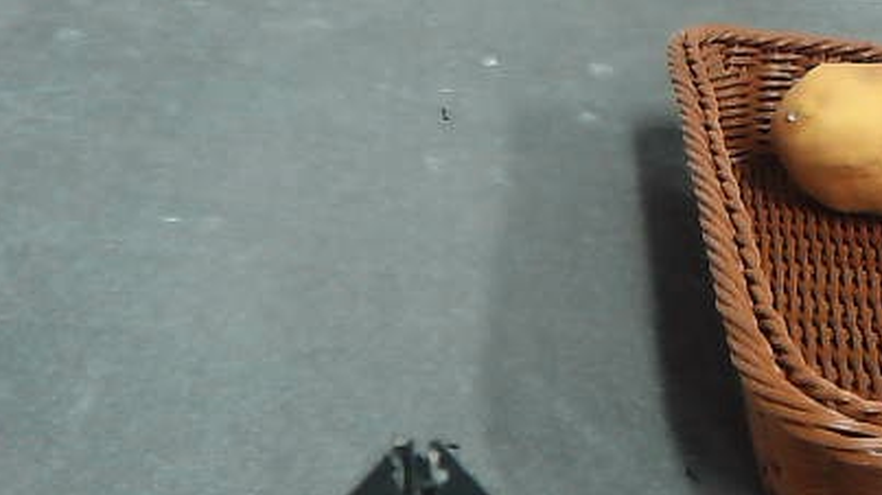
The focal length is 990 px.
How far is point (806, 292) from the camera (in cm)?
36.8
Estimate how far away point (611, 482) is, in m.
0.292
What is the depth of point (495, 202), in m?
0.427
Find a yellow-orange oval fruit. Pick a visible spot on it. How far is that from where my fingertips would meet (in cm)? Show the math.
Where the fingertips would meet: pixel (418, 475), depth ≈ 13.3 cm
Yellow-orange oval fruit: pixel (872, 136), depth ≈ 38.2 cm
Ahead = object depth - fingertip depth = 38.2 - 13.3 = 24.9 cm
Right of the fingertips ≈ 17.3 cm
Down from the fingertips ≈ -8.0 cm
Total distance = √(ahead² + right² + down²) = √(24.9² + 17.3² + (-8.0)²) = 31.4 cm
